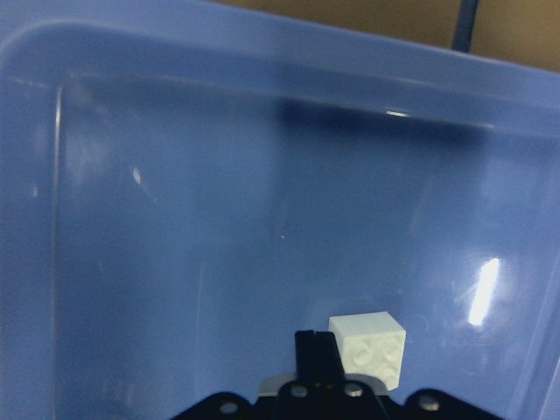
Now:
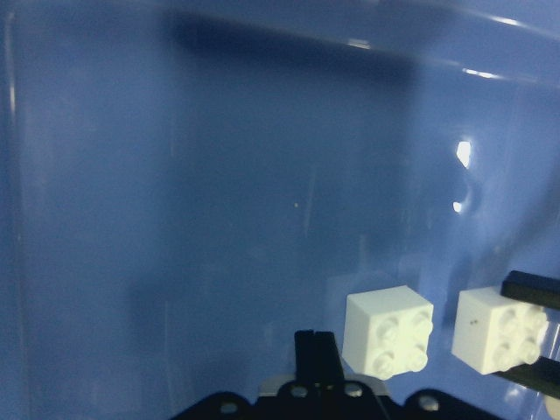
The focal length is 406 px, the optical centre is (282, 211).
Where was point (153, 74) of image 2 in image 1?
[164, 128]
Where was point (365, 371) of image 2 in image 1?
hidden
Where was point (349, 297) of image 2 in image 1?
[331, 318]
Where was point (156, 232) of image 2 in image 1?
[162, 253]
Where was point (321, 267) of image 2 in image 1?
[306, 290]
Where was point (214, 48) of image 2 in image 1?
[215, 107]
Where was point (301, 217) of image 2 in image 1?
[288, 246]
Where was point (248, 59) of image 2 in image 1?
[243, 115]
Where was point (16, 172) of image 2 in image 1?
[55, 203]
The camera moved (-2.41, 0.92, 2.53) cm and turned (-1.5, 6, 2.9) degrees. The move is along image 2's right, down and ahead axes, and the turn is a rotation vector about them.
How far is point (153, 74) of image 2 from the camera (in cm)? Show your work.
In image 1: (164, 128)
Lens distortion: small
With the camera's turn undone = (164, 128) rotated by (1.5, -6, -2.9) degrees = (111, 121)
Parallax in y = 121 − 74 = 47 px
Pixels from centre = 121 − 211 = -90 px
Depth = (focal length × move down − pixels from centre × move ahead) / parallax = (406 × 0.92 − (-90) × 2.53) / 47 = (373.52 − (-227.7)) / 47 = 601.22 / 47 = 12.8 cm
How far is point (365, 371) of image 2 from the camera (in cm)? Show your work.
In image 1: hidden, so can't triangulate
Estimated depth ≈ 16.8 cm
